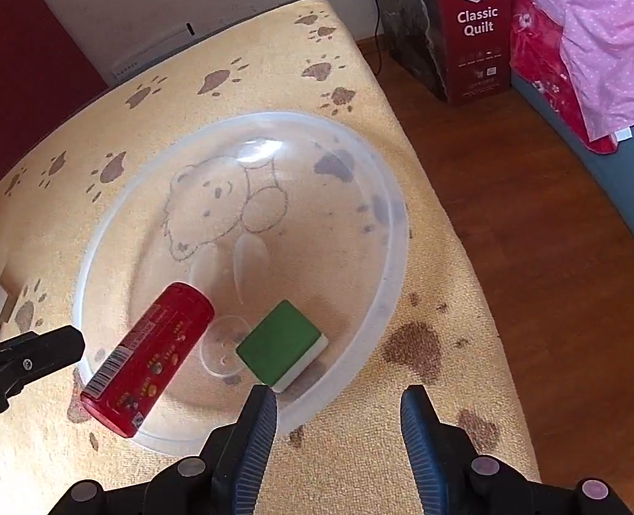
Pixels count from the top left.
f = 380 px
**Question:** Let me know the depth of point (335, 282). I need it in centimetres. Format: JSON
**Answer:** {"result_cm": 21.2}

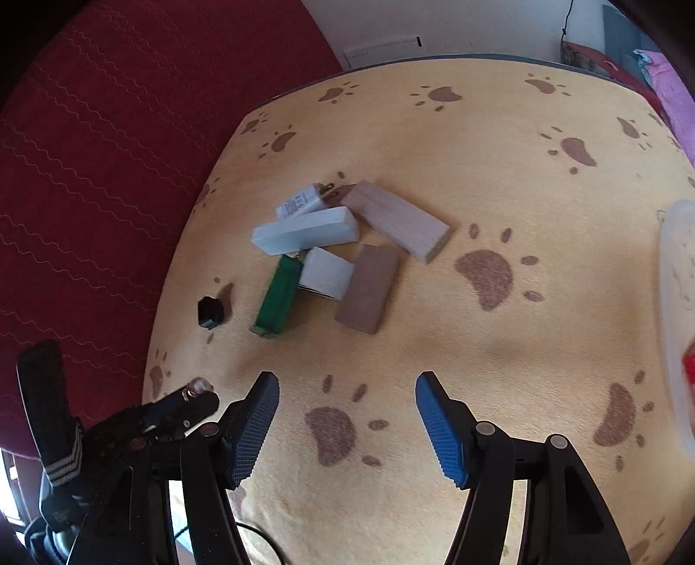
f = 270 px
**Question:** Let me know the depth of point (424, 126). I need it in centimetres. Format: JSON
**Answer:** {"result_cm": 22.4}

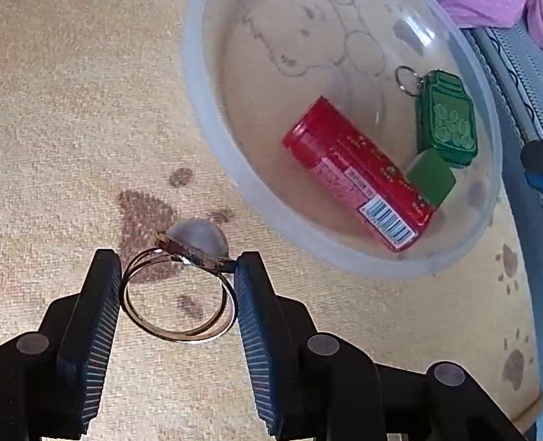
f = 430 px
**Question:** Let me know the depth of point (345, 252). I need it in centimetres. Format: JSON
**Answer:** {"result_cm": 19.7}

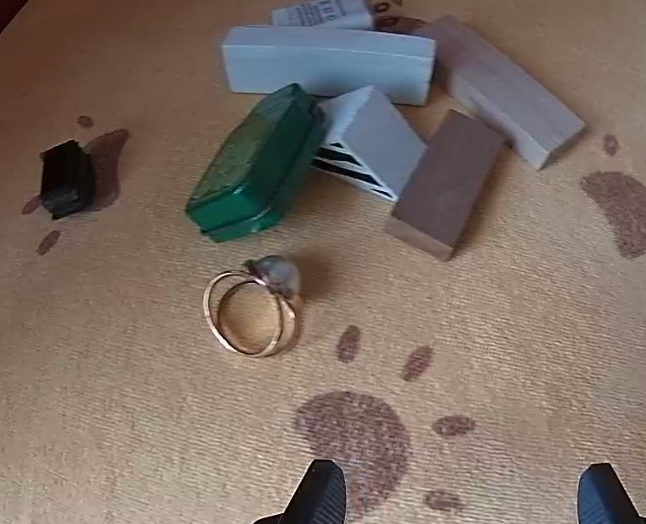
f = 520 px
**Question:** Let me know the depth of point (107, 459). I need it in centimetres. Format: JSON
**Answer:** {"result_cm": 17.2}

